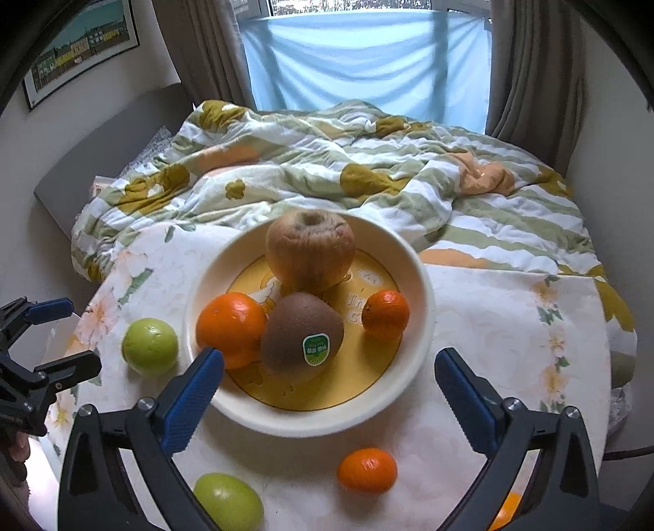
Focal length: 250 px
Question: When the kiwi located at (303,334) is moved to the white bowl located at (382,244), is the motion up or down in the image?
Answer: Up.

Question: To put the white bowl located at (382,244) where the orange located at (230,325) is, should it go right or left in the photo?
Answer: Left.

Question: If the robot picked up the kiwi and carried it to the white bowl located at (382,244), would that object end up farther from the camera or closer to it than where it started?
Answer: Farther.

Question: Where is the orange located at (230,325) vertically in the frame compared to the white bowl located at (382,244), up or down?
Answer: Down.

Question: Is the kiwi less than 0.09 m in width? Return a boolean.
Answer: True

